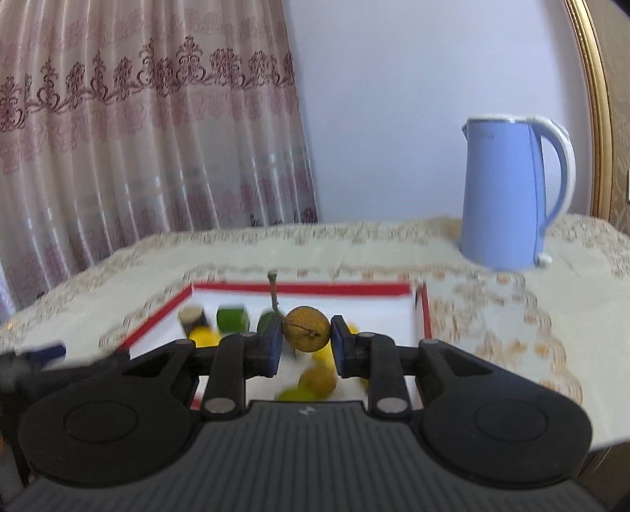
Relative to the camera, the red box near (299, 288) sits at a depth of 36.9 centimeters.
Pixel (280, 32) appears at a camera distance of 118.3 centimeters.
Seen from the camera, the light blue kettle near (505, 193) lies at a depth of 35.4 centimeters.
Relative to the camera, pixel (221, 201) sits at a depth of 115.4 centimeters.
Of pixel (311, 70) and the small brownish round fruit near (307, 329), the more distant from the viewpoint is pixel (311, 70).
